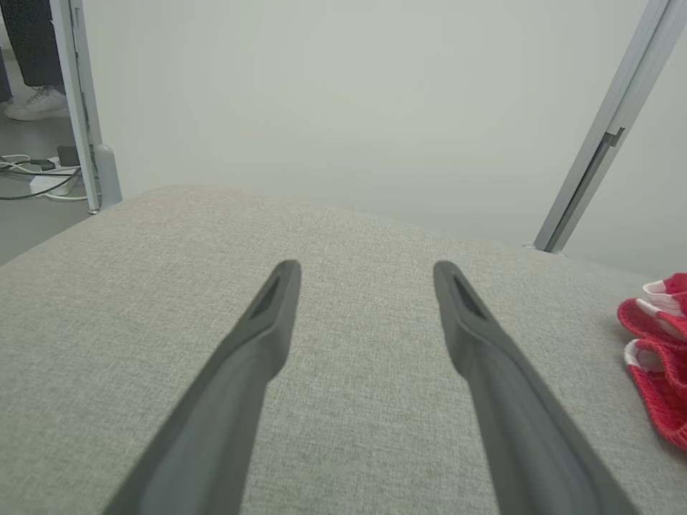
The actual distance between the point at <272, 130> and the point at <474, 129> is close to 40 cm.
The image puts the point at <149, 265> at a depth of 30 cm.
The point at <620, 109> has a depth from the camera of 55 cm.
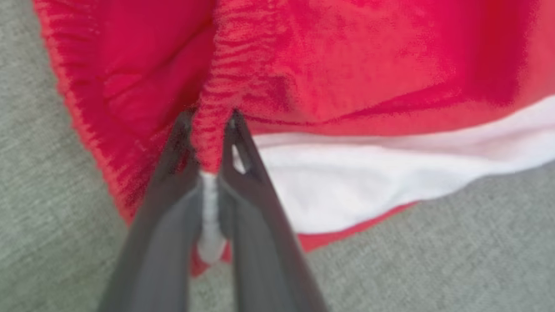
The actual distance between the point at <412, 155> and the point at <147, 20> is close to 8 cm.
The image puts the point at <122, 121> at a depth of 10 cm.
The point at <186, 18> has a depth from the camera of 10 cm.
